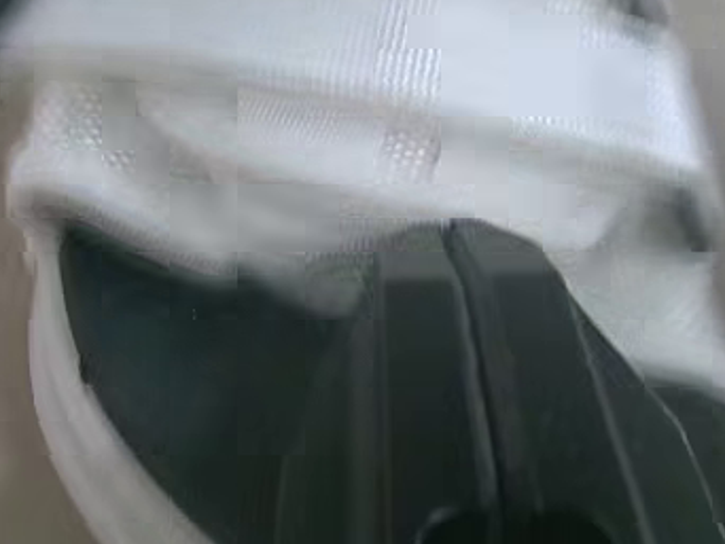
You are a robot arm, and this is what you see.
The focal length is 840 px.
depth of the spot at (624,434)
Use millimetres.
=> 62 mm
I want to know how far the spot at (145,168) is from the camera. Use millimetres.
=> 106 mm
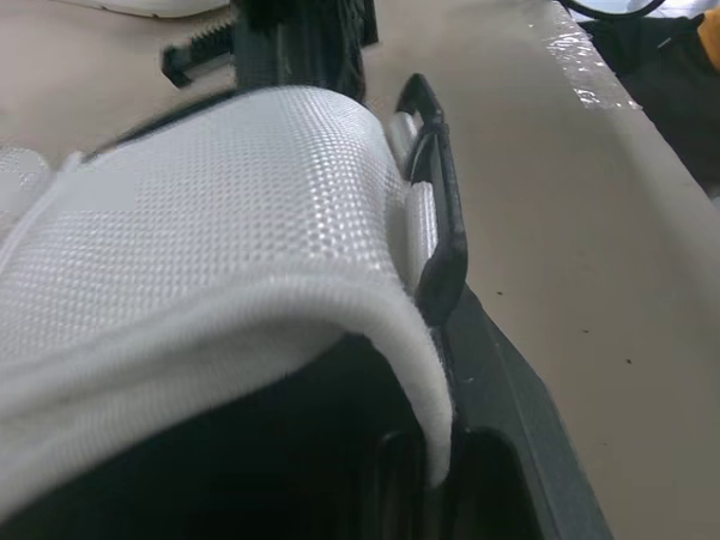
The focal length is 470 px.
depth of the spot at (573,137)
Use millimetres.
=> 194 mm
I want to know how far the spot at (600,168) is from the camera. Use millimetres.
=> 179 mm
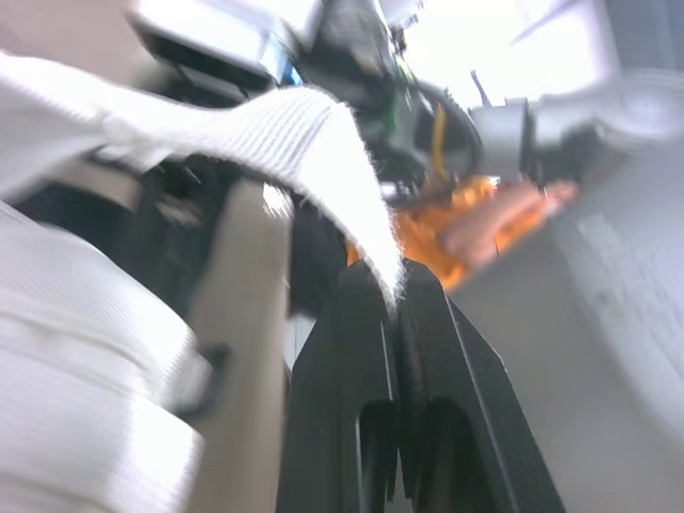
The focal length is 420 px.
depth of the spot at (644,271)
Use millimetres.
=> 224 mm
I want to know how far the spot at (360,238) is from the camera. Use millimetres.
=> 72 mm
